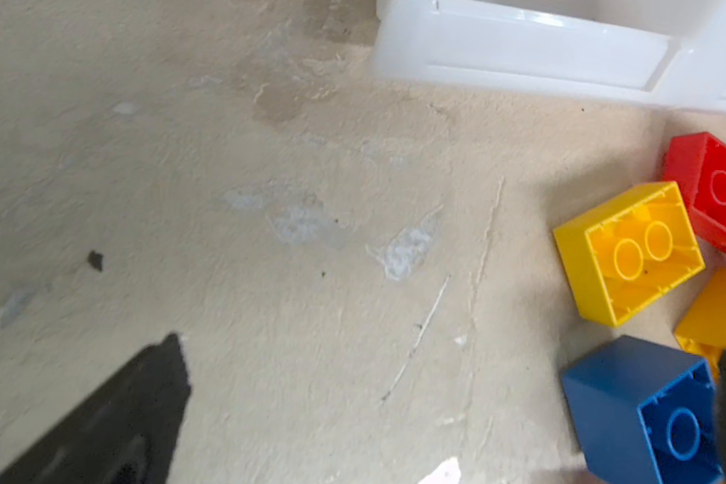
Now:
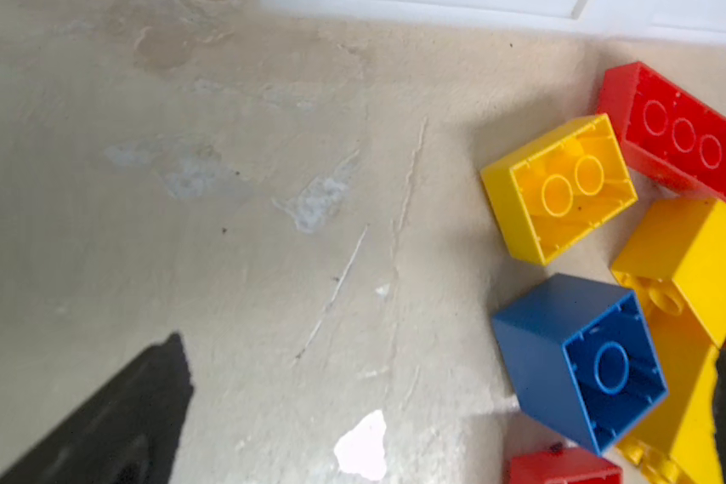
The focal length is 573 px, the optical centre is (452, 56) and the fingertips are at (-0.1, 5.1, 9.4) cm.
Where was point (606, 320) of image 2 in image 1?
[679, 385]
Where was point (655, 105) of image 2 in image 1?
[722, 174]
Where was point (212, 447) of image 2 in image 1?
[305, 480]
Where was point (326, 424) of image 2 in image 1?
[406, 466]
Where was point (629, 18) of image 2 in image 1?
[701, 91]
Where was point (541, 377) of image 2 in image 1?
[610, 437]
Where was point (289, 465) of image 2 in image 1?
out of view
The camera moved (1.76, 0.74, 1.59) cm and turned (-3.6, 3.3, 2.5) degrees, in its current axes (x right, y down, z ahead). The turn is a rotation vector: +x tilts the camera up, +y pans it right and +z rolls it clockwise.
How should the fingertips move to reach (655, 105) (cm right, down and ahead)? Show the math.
In image 1: (722, 174)
Lens distortion: small
Without the rotation = (722, 174) rotated by (3.6, -3.3, -2.5) degrees = (684, 124)
Parallax in x = 684 - 655 = 29 px
Pixels from centre = 684 - 452 = 232 px
Depth = (focal length * move right - pixels from centre * move ahead) / parallax = (573 * 1.76 - 232 * 1.59) / 29 = (1008.48 - 368.88) / 29 = 639.6 / 29 = 22.1 cm
Right of the camera = (x - centre x) * depth / focal length = (655 - 452) * 22.1 / 573 = 7.8 cm
Down from the camera = (y - centre y) * depth / focal length = (105 - 56) * 22.1 / 573 = 1.9 cm
Offset = (right, down, depth) - fingertips = (7.8, 1.9, 22.1) - (-0.1, 5.1, 9.4) = (7.9, -3.2, 12.7) cm
If I closed now, would that point be between the fingertips? no
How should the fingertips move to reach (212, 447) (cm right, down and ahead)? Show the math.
In image 1: (305, 480)
Lens distortion: small
Without the rotation = (305, 480) rotated by (3.6, -3.3, -2.5) degrees = (294, 439)
Parallax in x = 294 - 212 = 82 px
Pixels from centre = 294 - 452 = -158 px
Depth = (focal length * move right - pixels from centre * move ahead) / parallax = (573 * 1.76 - (-158) * 1.59) / 82 = (1008.48 - (-251.22)) / 82 = 1259.7 / 82 = 15.4 cm
Right of the camera ≈ -6.5 cm
Down from the camera ≈ 9.9 cm
Offset = (right, down, depth) - fingertips = (-6.5, 9.9, 15.4) - (-0.1, 5.1, 9.4) = (-6.4, 4.8, 6.0) cm
If I closed now, would that point be between the fingertips? no
